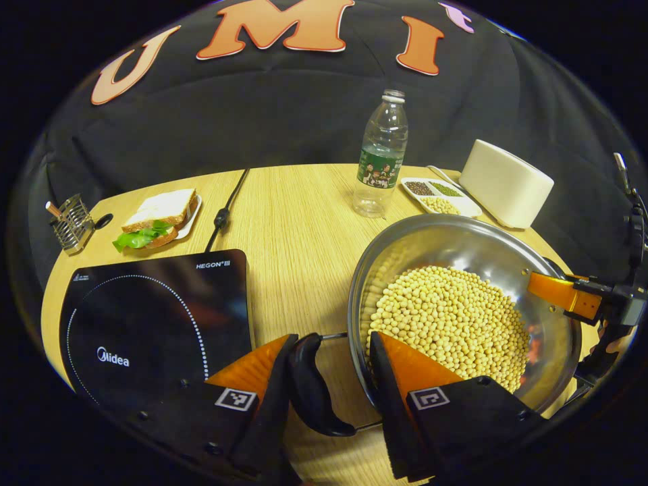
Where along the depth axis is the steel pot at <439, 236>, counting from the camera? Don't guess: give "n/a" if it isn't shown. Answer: Around 21.5cm.
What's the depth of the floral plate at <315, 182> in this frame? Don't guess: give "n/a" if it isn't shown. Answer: n/a
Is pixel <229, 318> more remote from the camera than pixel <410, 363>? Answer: Yes.
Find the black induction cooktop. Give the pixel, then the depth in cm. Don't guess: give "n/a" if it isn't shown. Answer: <156, 310>, 13.0cm
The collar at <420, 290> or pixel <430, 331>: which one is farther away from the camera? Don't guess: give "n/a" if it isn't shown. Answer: n/a
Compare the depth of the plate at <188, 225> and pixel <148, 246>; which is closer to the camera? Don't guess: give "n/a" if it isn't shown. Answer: Pixel <148, 246>.
